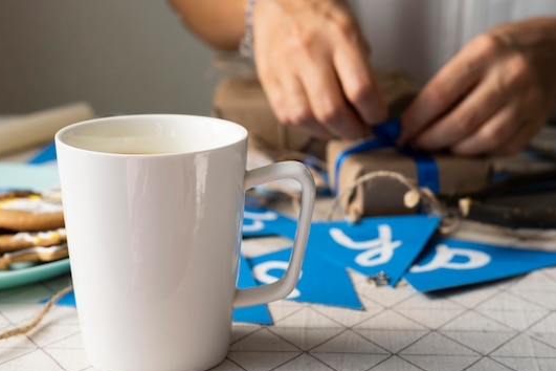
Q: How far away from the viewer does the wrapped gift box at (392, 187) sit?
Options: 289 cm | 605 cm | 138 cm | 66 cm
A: 66 cm
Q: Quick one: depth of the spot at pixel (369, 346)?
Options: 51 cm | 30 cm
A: 51 cm
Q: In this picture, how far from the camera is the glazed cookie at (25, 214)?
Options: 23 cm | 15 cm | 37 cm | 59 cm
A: 59 cm
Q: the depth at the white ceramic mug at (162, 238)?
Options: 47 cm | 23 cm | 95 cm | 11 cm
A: 47 cm
